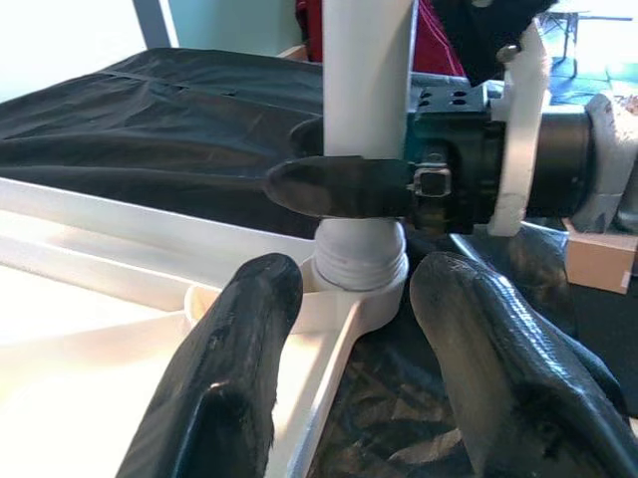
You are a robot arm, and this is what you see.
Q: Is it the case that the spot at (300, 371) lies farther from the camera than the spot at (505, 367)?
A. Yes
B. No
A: A
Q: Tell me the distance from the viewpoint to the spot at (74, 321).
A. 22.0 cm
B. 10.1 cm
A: A
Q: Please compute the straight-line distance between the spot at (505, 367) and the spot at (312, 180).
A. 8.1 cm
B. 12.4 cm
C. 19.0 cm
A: B
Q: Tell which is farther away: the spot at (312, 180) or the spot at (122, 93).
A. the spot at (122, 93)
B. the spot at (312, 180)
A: A
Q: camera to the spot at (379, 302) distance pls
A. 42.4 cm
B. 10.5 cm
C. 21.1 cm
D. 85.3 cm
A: C
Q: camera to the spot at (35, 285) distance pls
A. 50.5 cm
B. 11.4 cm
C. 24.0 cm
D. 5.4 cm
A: C
